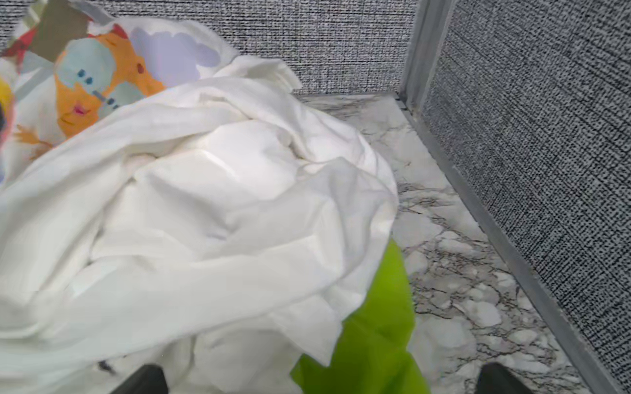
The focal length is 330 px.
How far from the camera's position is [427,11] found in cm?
48.4

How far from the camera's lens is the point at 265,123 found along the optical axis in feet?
0.578

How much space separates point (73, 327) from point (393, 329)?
17.8 cm

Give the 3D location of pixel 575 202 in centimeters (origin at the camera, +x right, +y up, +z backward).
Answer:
(25.7, -0.5, -31.7)

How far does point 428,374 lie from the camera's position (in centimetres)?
24.4

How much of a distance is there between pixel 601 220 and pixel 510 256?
0.355ft

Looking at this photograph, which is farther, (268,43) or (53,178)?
(268,43)

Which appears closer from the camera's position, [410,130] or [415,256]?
[415,256]

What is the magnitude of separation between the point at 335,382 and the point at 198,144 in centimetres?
15.3

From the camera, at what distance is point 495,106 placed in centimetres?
40.6

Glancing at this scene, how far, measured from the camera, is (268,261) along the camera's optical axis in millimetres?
137

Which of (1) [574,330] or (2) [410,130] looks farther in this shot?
(2) [410,130]

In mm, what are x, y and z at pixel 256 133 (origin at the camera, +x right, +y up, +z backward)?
(-30, 30, -169)

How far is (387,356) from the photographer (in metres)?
0.203

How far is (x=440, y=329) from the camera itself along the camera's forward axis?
0.880ft

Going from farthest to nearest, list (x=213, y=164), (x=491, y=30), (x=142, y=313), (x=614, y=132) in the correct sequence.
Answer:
(x=491, y=30), (x=614, y=132), (x=213, y=164), (x=142, y=313)

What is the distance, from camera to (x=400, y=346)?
0.208 m

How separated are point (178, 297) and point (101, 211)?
0.050m

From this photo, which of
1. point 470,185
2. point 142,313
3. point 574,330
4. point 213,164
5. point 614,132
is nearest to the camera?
point 142,313

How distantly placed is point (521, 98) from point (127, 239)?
40.5 centimetres

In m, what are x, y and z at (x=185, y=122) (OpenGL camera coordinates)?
(-0.061, 0.033, -0.157)

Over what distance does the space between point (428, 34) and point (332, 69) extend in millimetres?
154

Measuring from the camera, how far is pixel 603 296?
0.983 ft
